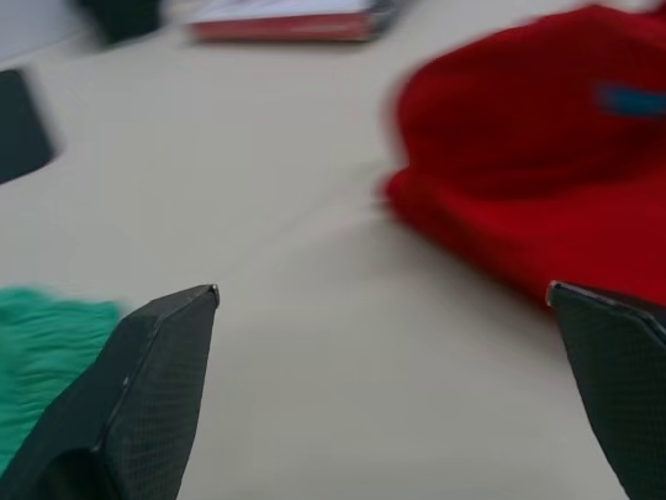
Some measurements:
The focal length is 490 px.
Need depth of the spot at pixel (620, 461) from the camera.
76 millimetres
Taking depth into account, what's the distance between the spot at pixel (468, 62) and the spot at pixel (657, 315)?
122 millimetres
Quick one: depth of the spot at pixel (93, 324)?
157 millimetres
